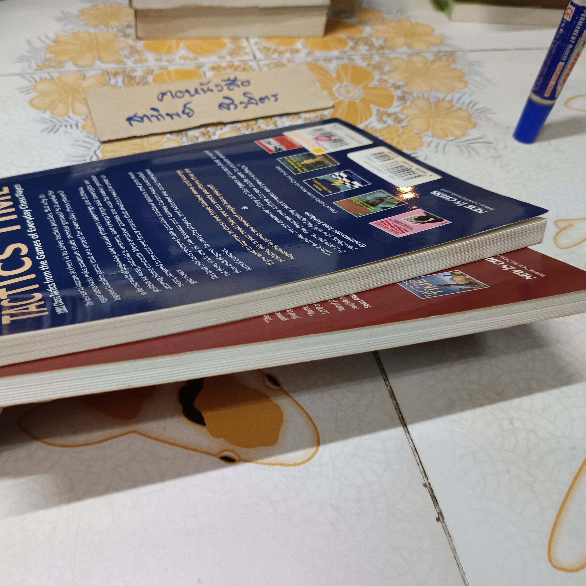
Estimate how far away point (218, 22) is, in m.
0.519
